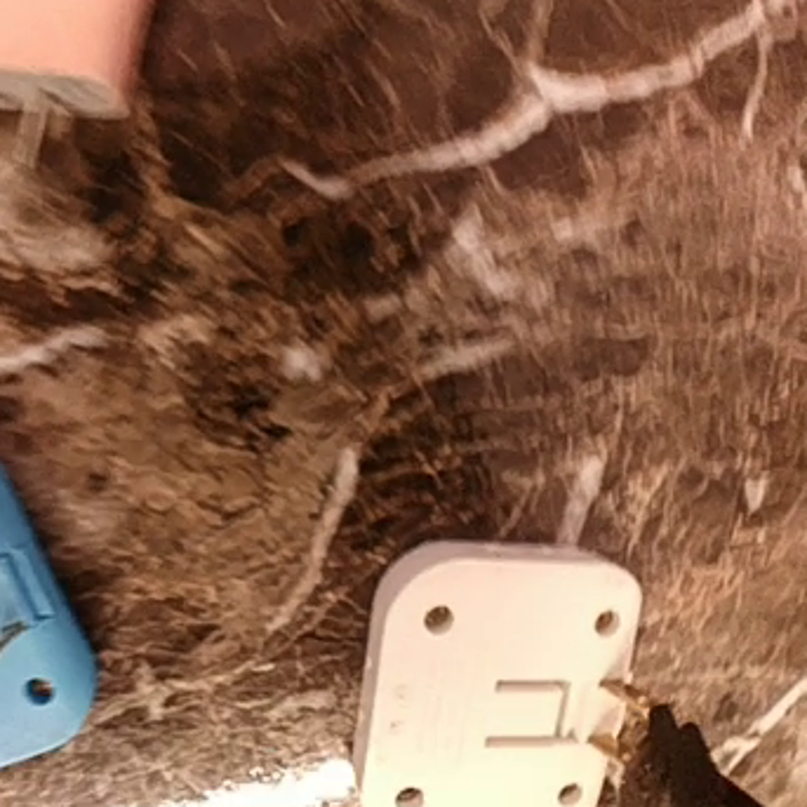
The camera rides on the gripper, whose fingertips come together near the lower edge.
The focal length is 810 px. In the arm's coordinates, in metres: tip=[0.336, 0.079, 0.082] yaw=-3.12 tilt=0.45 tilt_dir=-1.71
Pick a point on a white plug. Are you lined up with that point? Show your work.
White plug: pixel (490, 723)
Spot straight below the gripper: (272, 630)
Offset right in the picture: about 0.044 m
Offset up in the picture: about -0.017 m
Picture right, in the arm's axes = (cos(yaw), sin(yaw)) = (cos(-3.12), sin(-3.12)) = (-1.000, -0.022)
Picture up, in the arm's axes = (-sin(yaw), cos(yaw)) = (0.022, -1.000)
Move = offset right * picture right + offset up * picture up = 0.044 * (-1.000, -0.022) + (-0.017) * (0.022, -1.000) = (-0.044, 0.016) m
Goal = tip + move = (0.336, 0.079) + (-0.044, 0.016) = (0.292, 0.095) m
Length of the move = sqrt((-0.044)^2 + 0.016^2) = 0.047 m
Lined up (within 0.02 m)? 0.047 >= 0.02, so no
